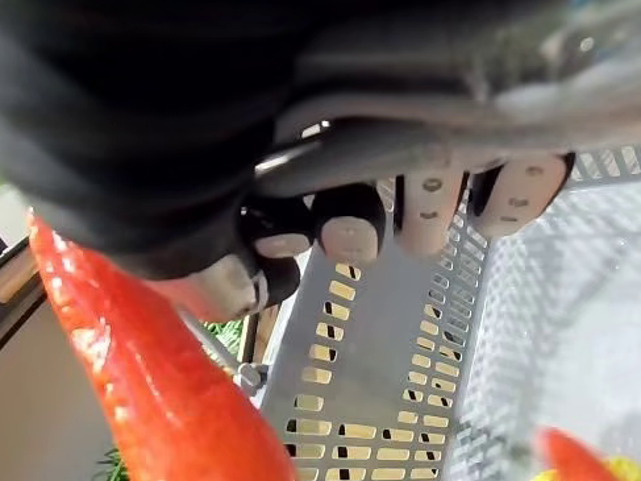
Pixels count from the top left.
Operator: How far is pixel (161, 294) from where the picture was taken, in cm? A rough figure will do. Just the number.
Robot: 9
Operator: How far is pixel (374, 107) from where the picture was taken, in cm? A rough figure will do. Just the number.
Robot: 6
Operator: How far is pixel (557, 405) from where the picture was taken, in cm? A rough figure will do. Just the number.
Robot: 25
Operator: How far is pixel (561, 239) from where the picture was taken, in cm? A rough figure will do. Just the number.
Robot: 31
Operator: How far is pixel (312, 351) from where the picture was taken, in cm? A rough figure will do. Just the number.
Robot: 20
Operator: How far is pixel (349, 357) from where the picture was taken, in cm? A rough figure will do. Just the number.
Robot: 22
